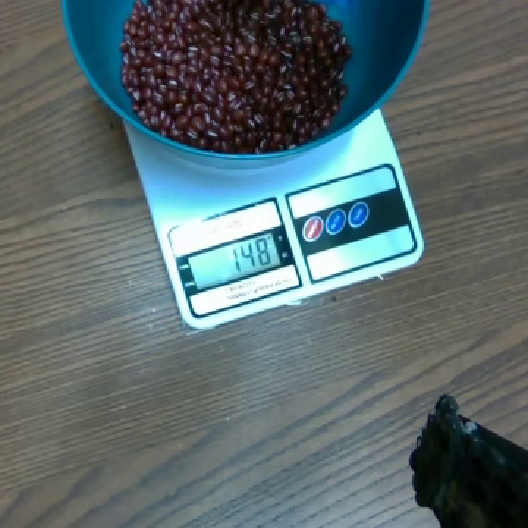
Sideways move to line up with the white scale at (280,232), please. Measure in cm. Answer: For the white scale at (280,232): 5 centimetres right.
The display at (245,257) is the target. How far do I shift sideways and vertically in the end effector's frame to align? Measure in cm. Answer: The sideways and vertical offset from the gripper's axis to the display at (245,257) is 3 centimetres right and 5 centimetres down.
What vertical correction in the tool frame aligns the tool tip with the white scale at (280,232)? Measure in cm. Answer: The gripper should go 4 centimetres down.
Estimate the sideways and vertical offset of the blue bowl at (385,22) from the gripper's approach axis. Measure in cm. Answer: Move the gripper 9 centimetres right and 8 centimetres up.
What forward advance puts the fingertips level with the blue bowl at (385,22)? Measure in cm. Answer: Around 19 centimetres to go.
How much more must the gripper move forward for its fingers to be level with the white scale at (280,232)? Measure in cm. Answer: 19 centimetres along the approach axis.
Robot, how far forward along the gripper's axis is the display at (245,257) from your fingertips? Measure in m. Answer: Close to 0.19 metres.
